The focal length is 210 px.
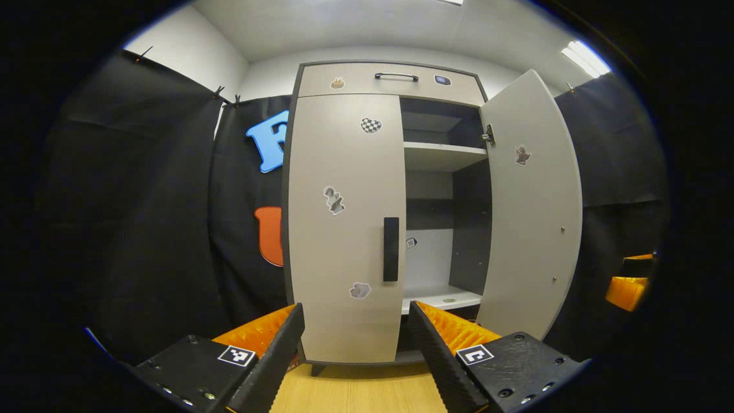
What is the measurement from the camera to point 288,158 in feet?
1.375

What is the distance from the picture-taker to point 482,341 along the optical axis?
0.242 feet

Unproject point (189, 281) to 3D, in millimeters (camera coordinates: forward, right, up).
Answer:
(564, -727, -337)

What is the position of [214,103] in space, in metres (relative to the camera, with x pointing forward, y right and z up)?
(0.712, -0.755, 0.611)

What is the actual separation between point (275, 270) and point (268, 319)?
0.866 m

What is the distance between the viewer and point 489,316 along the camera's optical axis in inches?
15.28

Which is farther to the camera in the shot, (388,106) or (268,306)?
(268,306)

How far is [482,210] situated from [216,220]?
104.5cm

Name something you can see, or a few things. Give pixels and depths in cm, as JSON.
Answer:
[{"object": "shoe cabinet", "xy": [363, 207], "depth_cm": 42.8}]

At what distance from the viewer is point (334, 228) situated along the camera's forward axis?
0.422 meters

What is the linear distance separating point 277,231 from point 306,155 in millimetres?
574

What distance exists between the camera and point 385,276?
40.4cm

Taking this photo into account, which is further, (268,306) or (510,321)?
(268,306)

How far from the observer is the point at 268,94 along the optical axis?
1260 mm

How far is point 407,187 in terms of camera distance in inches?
28.50

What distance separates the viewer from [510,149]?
1.173 feet

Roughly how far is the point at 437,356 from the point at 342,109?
1.664 ft

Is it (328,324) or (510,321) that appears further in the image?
(328,324)
